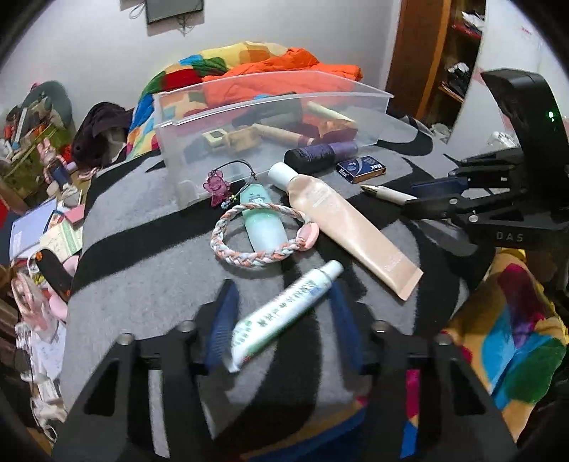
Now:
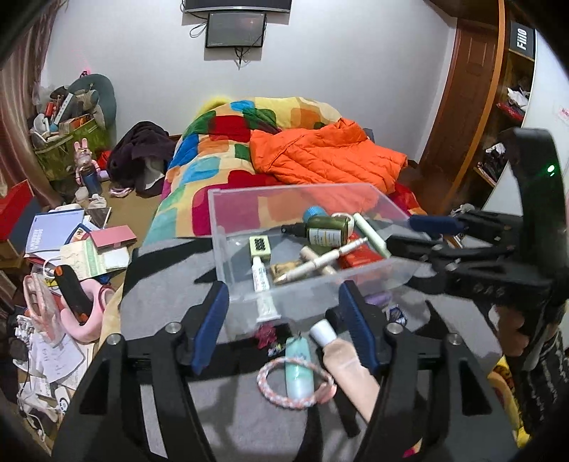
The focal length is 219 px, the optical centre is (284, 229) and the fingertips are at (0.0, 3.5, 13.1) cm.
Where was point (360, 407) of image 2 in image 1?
[355, 249]
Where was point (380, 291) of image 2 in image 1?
[344, 142]
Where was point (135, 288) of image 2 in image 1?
[95, 203]
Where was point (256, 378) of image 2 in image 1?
[210, 242]
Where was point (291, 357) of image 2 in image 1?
[246, 203]
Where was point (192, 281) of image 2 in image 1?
[144, 172]
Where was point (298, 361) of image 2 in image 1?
[255, 204]
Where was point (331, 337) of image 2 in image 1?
[293, 175]
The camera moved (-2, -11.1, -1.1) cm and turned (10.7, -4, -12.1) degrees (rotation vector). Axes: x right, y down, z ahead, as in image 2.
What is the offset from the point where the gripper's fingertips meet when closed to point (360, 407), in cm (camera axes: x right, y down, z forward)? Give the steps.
Match in image 1: (355, 249)
Lens distortion: too large to triangulate
Depth ≈ 13.8 cm
Right of the camera ≈ 6.8 cm
Down from the camera ≈ 15.8 cm
Offset = (right, down, depth) − fingertips = (6.8, 15.8, 13.8) − (0.0, 3.5, 13.1) = (6.8, 12.3, 0.7) cm
Is that point where the fingertips would close? no
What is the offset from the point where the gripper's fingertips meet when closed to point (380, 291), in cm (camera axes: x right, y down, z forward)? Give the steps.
Match in image 1: (344, 142)
Lens distortion: too large to triangulate
Depth ≈ 24.0 cm
Right of the camera ≈ 11.6 cm
Down from the camera ≈ 7.5 cm
Offset = (right, down, depth) − fingertips = (11.6, 7.5, 24.0) − (0.0, 3.5, 13.1) = (11.6, 4.0, 10.9) cm
Is that point where the fingertips would close? no
